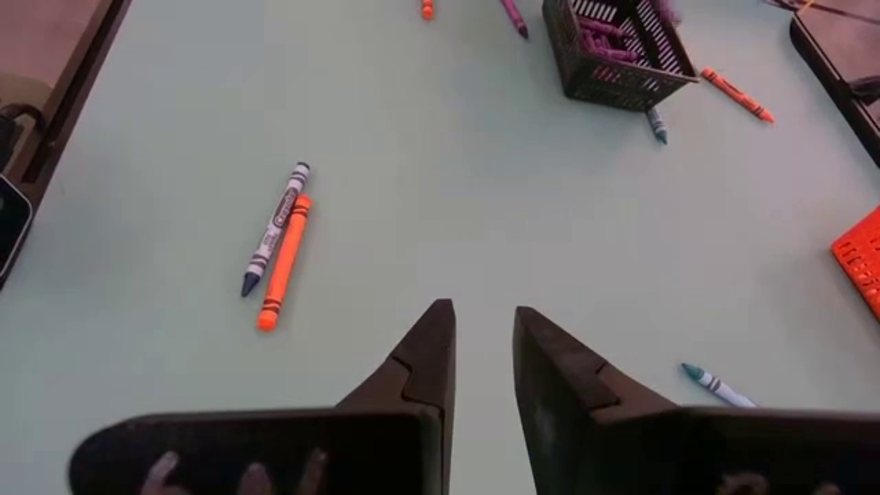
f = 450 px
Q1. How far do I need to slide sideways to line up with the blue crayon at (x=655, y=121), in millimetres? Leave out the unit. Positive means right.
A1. 181

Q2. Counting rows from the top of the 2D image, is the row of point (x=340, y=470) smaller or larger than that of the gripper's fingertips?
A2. Larger

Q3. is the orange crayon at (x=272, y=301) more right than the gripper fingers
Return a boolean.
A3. False

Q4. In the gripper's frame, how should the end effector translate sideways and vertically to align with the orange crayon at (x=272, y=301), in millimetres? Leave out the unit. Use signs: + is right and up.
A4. [-99, -48]

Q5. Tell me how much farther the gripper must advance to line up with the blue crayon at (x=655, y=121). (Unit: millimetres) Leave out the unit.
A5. 328

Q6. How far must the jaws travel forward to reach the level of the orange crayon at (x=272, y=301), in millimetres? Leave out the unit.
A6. 106

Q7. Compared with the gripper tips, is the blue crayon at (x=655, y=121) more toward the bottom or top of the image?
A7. Top

